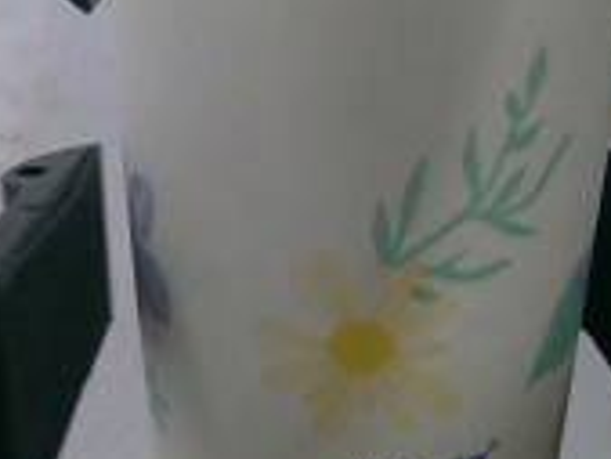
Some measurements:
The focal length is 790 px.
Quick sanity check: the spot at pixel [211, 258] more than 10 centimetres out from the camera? no
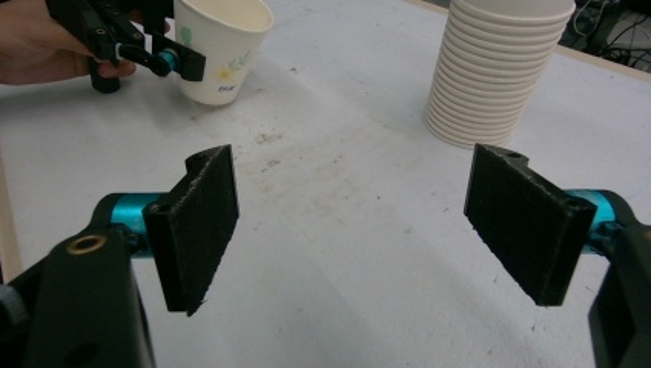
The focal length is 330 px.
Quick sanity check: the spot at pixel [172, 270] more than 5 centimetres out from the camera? yes
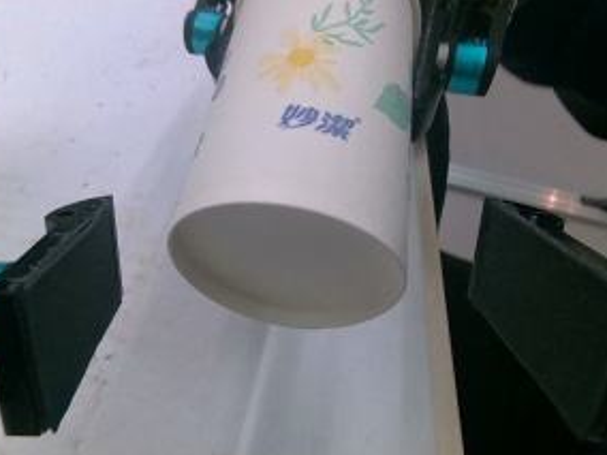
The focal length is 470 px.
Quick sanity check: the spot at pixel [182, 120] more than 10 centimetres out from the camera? yes
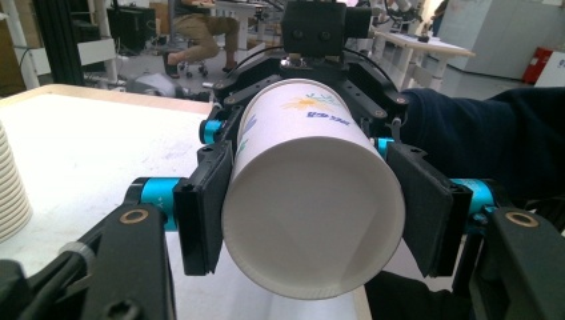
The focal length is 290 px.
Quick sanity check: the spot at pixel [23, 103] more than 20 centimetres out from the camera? yes
